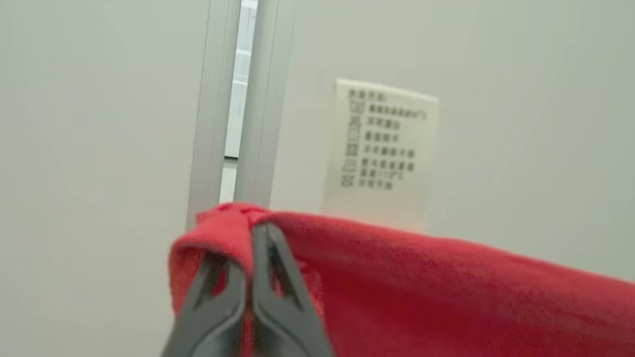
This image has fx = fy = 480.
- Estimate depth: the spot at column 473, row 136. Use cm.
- 58.9 cm.
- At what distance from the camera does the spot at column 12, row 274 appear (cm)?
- 39.0 cm.
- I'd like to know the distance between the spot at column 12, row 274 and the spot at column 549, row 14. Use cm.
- 66.0 cm.
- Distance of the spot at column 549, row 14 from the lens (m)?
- 0.625 m.
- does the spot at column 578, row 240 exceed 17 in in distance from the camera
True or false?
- True.
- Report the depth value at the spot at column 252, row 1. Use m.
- 0.480 m.
